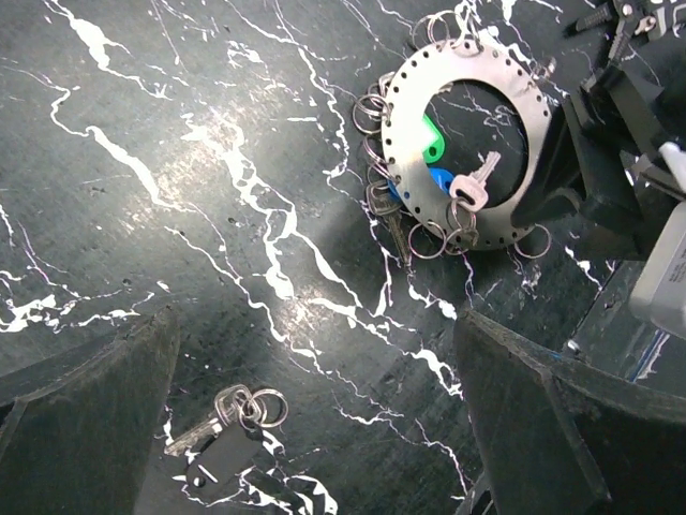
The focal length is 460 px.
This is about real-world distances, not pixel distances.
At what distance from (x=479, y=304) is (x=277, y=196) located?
5.92 inches

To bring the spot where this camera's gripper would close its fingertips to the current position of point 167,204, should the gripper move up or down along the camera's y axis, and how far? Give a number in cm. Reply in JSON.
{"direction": "up", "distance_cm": 4.8}

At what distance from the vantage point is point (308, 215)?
272 millimetres

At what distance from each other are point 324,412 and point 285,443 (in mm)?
28

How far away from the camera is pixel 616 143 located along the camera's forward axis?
21.2cm

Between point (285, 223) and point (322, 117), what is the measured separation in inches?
2.68

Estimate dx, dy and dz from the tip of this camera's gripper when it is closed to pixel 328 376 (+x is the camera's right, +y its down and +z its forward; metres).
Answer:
(0.001, 0.051, 0.124)

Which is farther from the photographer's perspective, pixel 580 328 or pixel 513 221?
pixel 580 328

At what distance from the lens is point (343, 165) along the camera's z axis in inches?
11.05

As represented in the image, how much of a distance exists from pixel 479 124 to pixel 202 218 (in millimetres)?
192

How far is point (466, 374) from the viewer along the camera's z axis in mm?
141

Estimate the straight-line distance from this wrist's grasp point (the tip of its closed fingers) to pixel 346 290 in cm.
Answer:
13.0

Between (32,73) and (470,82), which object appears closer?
(32,73)

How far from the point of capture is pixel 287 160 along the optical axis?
0.269 m

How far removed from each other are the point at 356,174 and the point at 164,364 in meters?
0.181

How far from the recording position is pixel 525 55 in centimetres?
33.0

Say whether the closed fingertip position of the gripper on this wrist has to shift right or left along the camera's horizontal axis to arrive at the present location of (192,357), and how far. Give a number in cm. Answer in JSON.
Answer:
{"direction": "left", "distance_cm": 7.2}

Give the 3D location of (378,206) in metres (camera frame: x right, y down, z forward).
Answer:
(0.022, -0.031, 0.287)

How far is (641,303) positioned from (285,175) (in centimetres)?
18.4

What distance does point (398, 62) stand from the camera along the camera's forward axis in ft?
0.971

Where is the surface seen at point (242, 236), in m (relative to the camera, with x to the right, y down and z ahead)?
(-0.057, -0.012, 0.258)

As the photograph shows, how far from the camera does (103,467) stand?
9.6 centimetres

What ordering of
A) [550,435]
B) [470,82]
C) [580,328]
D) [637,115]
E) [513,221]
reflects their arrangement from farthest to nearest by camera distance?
[580,328], [470,82], [513,221], [637,115], [550,435]

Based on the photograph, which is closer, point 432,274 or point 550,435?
point 550,435

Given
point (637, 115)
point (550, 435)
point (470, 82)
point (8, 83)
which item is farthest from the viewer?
point (470, 82)

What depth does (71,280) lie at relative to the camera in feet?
0.749

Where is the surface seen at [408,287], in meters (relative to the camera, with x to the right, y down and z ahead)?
(0.041, 0.018, 0.293)
